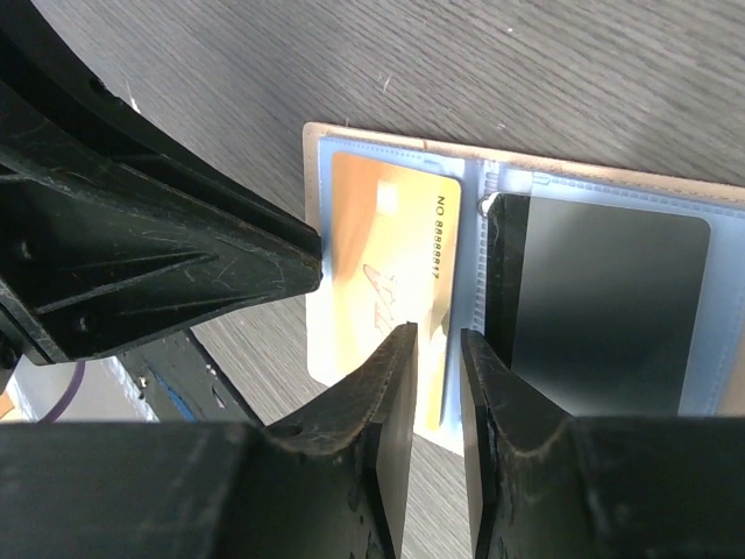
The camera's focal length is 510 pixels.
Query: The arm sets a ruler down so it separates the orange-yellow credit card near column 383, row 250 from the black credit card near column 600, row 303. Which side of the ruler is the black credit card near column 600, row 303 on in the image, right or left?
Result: right
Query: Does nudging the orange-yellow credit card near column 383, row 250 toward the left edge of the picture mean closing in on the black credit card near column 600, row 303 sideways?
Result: no
